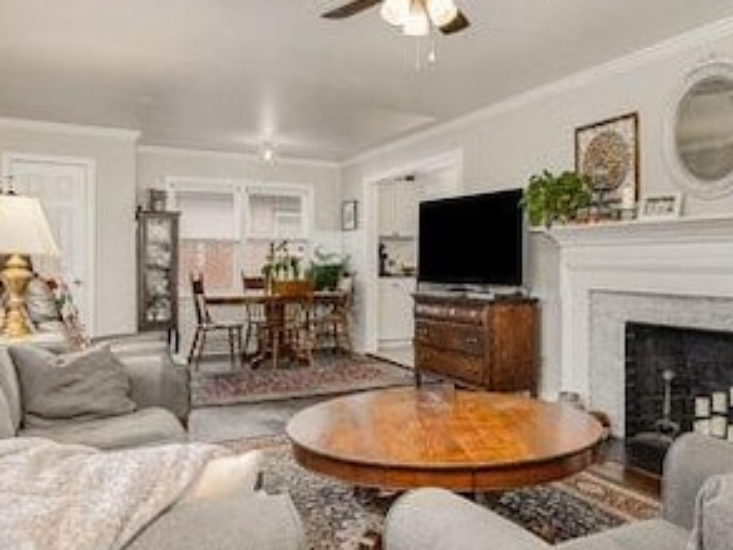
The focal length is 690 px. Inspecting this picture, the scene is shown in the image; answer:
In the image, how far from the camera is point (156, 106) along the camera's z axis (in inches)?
229

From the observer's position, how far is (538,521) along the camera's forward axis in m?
2.78

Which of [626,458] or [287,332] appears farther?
[287,332]

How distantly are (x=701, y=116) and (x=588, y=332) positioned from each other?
152 cm

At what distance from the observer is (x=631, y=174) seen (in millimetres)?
4129

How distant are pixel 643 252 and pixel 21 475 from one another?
11.7ft

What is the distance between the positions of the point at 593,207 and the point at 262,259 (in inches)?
195

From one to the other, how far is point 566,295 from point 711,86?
1609mm

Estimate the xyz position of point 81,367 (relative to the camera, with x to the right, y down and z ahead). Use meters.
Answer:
(-1.15, 0.37, 2.90)

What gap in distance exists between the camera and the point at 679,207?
3766mm

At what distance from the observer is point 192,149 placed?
25.9 ft

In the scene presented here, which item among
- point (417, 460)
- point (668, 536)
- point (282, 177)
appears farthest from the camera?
point (282, 177)

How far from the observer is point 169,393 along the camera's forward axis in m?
3.18

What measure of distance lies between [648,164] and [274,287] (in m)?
4.21

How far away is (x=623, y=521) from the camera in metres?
2.79

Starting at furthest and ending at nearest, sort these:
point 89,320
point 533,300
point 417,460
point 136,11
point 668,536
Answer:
point 89,320
point 533,300
point 136,11
point 417,460
point 668,536

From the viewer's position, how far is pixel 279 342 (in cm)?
733

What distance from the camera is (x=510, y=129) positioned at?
5356 mm

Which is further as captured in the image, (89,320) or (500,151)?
(89,320)

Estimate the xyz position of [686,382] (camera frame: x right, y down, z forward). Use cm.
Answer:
(193, 64, 401)

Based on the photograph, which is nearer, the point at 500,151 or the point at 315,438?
the point at 315,438

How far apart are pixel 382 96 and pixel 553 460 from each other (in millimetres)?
3773

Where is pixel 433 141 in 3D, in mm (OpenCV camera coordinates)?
(654, -1278, 6506)
